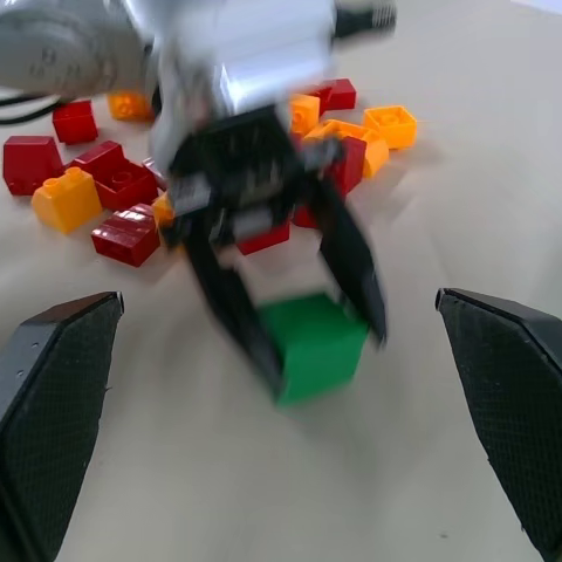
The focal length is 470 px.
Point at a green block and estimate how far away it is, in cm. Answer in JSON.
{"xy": [320, 340], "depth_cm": 17.6}
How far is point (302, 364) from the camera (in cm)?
17.6
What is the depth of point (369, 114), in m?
0.342
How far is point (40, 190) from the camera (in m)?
0.269
